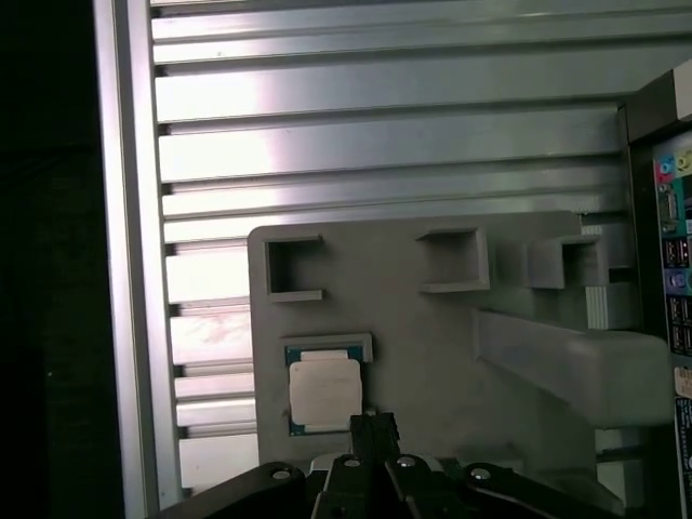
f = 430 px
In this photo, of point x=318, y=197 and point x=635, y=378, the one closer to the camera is point x=635, y=378.
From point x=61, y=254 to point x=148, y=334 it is one hundred four centimetres.
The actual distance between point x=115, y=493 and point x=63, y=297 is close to fifty-two centimetres.
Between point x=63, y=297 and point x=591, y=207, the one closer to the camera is point x=591, y=207.
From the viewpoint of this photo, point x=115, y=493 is one hundred nine centimetres away.
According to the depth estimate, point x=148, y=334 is twenty-eight centimetres from the camera.
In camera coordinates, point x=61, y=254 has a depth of one hundred eleven centimetres.
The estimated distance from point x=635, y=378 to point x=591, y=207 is eighteen centimetres.
